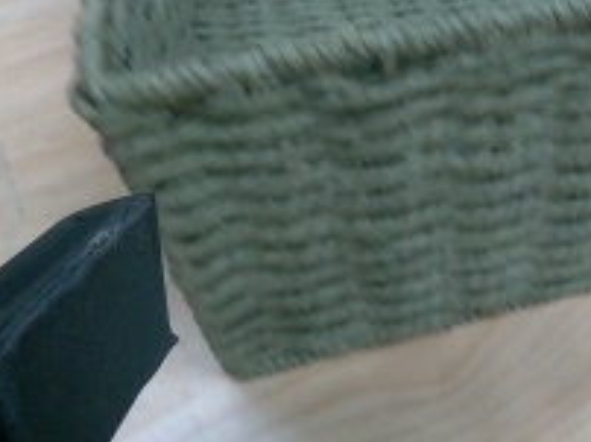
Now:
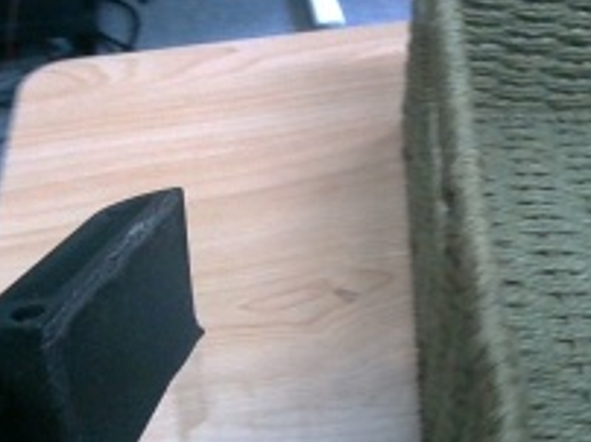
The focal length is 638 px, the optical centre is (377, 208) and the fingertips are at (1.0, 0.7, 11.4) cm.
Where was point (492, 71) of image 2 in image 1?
out of view
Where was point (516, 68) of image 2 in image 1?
out of view
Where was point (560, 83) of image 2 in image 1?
out of view
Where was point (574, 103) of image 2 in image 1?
out of view
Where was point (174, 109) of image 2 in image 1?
out of view
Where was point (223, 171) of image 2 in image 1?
[19, 43]
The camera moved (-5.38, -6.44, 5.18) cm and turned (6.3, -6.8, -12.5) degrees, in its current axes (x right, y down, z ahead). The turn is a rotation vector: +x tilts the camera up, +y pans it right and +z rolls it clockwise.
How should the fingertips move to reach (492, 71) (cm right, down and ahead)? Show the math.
Match in image 1: out of view, so can't triangulate
Depth by eye ≈ 30.6 cm
Right of the camera = (x − centre x) × depth / focal length = (492 − 377) × 30.6 / 638 = 5.5 cm
Down from the camera = (y − centre y) × depth / focal length = (71 − 208) × 30.6 / 638 = -6.6 cm
From the fingertips = (right, down, depth) − fingertips = (5.5, -6.6, 30.6) − (1.0, 0.7, 11.4) = (4.5, -7.3, 19.2) cm
Would the fingertips close on that exact spot? no
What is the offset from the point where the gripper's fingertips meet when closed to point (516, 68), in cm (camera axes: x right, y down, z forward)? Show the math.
Match in image 1: out of view, so can't triangulate
Depth by eye ≈ 30.8 cm
Right of the camera = (x − centre x) × depth / focal length = (516 − 377) × 30.8 / 638 = 6.7 cm
Down from the camera = (y − centre y) × depth / focal length = (68 − 208) × 30.8 / 638 = -6.8 cm
From the fingertips = (right, down, depth) − fingertips = (6.7, -6.8, 30.8) − (1.0, 0.7, 11.4) = (5.7, -7.5, 19.4) cm
Would the fingertips close on that exact spot? no
